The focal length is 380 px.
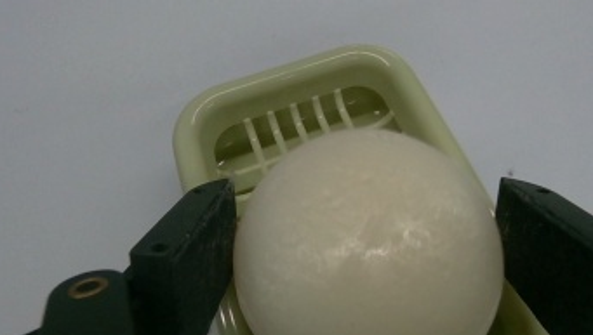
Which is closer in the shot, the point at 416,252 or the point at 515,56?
the point at 416,252

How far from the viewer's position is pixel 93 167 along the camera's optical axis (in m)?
0.162

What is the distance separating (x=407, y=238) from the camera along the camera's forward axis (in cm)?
7.0

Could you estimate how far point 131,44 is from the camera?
190 millimetres

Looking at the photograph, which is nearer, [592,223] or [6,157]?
[592,223]

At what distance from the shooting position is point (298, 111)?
142 mm

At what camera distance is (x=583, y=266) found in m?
0.064

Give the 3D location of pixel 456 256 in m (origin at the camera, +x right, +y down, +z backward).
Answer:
(0.031, 0.017, -0.070)

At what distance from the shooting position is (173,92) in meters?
0.175

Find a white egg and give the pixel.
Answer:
(371, 259)

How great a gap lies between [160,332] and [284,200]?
1.32 inches

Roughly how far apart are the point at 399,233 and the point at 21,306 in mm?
141

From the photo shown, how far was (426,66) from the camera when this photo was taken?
16.9 cm

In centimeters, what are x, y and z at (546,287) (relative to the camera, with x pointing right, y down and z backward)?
(5.1, 2.5, -7.3)

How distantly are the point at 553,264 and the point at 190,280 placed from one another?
0.071 meters

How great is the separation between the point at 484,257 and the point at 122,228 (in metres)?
0.130

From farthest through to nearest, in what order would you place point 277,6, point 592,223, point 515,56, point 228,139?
1. point 277,6
2. point 515,56
3. point 228,139
4. point 592,223

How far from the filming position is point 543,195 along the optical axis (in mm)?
80

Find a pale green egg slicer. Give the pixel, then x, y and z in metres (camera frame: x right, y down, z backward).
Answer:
(207, 129), at (-0.030, -0.013, -0.134)
